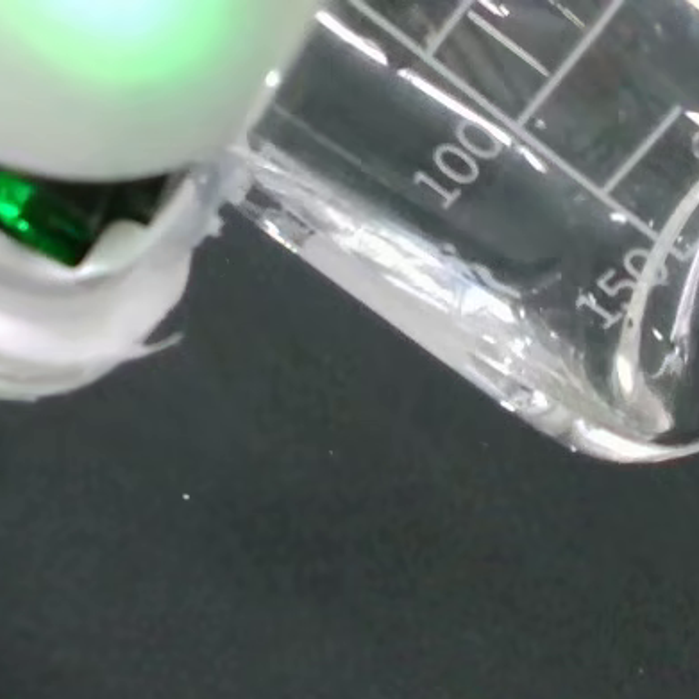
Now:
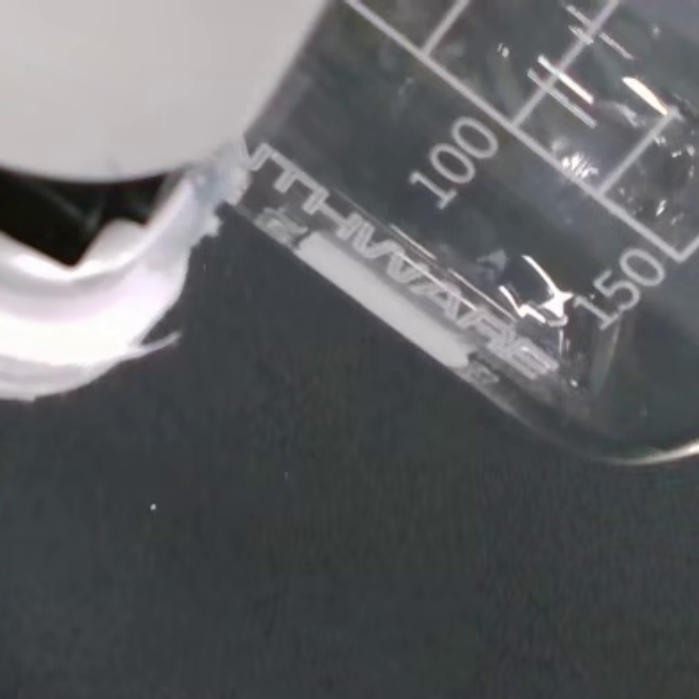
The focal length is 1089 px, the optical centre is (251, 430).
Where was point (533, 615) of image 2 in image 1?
[631, 575]
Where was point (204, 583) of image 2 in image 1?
[244, 566]
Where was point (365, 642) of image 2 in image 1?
[433, 615]
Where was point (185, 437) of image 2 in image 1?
[213, 424]
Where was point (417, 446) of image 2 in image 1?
[475, 411]
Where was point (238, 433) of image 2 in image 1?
[272, 415]
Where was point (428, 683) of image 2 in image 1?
[511, 653]
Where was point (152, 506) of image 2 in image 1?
[182, 495]
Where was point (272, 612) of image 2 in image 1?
[323, 590]
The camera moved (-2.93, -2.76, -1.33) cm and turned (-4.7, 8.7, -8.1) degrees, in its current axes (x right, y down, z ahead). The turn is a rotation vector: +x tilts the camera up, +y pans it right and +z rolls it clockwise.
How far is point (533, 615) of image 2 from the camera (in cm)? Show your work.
Same point in image 1: (631, 575)
Lens distortion: small
Corrected for the turn = (631, 575) rotated by (4.7, -8.7, 8.1) degrees = (435, 519)
Parallax in x = 435 − 533 = -98 px
Pixels from centre = 435 − 251 = 184 px
Depth = (focal length × move right − pixels from centre × move ahead) / parallax = (1089 × (-2.93) − 184 × (-1.33)) / (-98) = (-3190.77 − (-244.72)) / (-98) = -2946.05 / (-98) = 30.1 cm
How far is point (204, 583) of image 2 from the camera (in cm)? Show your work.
Same point in image 1: (244, 566)
Lens distortion: small
Corrected for the turn = (244, 566) rotated by (4.7, -8.7, 8.1) degrees = (65, 463)
Parallax in x = 65 − 204 = -139 px
Pixels from centre = 65 − 251 = -186 px
Depth = (focal length × move right − pixels from centre × move ahead) / parallax = (1089 × (-2.93) − (-186) × (-1.33)) / (-139) = (-3190.77 − 247.38) / (-139) = -3438.15 / (-139) = 24.7 cm
